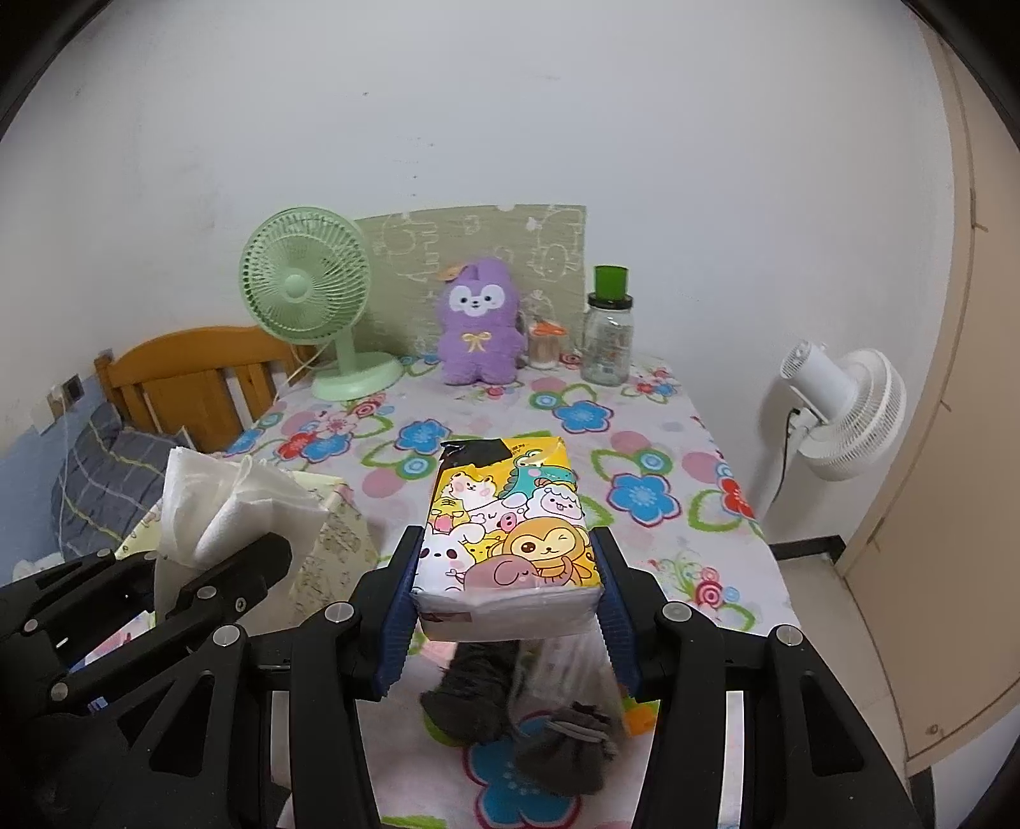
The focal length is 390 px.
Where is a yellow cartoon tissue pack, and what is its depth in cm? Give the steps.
Position in the image: (504, 559)
Endpoints: (422, 542), (588, 535)
Size in the image = sqrt((588 - 422)**2 + (542 - 535)**2) = 166 px
Physical size ~ 4.7 cm
Depth = focal length * physical size / size in the image = 390 * 4.7 / 166 = 11.0 cm
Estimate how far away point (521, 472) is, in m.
0.132
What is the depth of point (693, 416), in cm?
52.9
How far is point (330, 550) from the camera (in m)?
0.255
